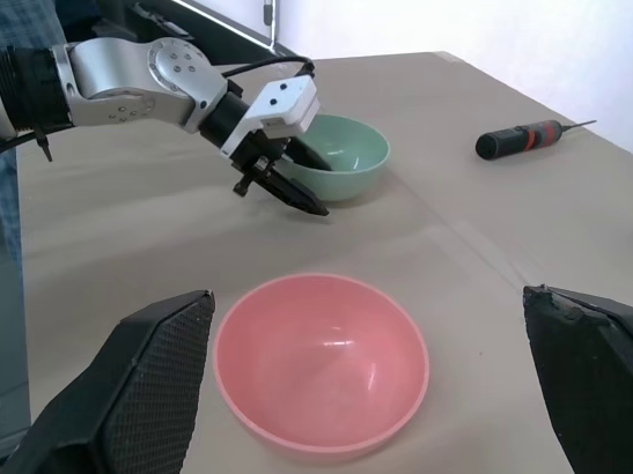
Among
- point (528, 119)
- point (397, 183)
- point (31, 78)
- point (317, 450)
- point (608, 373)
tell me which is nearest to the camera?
point (608, 373)

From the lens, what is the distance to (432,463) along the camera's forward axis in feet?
0.92

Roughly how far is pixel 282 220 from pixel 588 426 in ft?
1.28

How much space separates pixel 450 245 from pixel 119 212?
0.32 metres

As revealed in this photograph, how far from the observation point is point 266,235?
0.43 m

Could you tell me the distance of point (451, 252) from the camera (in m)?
0.45

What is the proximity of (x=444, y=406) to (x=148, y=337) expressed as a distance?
0.29 m

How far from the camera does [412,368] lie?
0.30 metres

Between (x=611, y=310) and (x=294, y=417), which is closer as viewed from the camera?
(x=611, y=310)

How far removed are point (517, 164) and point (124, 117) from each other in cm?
48.0

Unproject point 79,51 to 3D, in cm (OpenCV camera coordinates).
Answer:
(-17.9, -14.0, 34.7)

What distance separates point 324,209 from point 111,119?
207 millimetres

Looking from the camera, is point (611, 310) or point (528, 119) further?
point (528, 119)

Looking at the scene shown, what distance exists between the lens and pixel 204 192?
1.552 ft

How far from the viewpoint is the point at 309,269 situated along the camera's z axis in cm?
40.5

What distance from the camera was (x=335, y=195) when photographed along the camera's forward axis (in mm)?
470

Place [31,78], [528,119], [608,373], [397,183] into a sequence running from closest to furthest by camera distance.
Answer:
1. [608,373]
2. [31,78]
3. [397,183]
4. [528,119]

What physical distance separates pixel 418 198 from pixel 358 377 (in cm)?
25.1

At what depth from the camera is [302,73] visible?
0.39m

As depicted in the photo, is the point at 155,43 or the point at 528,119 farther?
the point at 528,119

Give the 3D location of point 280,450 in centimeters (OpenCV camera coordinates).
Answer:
(-2.1, 12.4, 25.9)

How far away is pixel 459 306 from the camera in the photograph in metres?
0.39

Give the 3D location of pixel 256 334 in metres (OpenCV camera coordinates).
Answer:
(-0.042, 0.068, 0.316)
